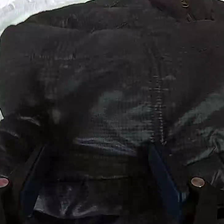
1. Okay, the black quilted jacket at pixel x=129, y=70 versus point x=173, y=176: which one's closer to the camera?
point x=173, y=176
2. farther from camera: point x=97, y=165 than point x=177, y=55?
nope
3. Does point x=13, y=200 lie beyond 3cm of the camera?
yep
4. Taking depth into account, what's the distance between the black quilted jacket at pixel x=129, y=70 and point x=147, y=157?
7.1cm
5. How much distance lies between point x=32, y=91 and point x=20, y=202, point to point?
10.1cm
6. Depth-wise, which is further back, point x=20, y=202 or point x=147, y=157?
point x=147, y=157
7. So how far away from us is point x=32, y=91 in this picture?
14.6cm
